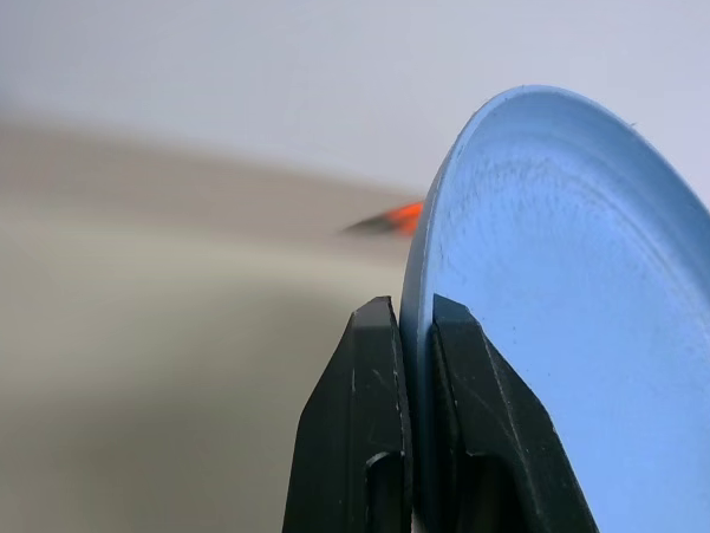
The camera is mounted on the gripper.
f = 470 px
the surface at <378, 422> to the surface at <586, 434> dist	10 centimetres
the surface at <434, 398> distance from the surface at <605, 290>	13 centimetres
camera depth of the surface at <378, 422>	6 centimetres
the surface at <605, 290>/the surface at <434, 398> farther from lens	The surface at <605, 290>
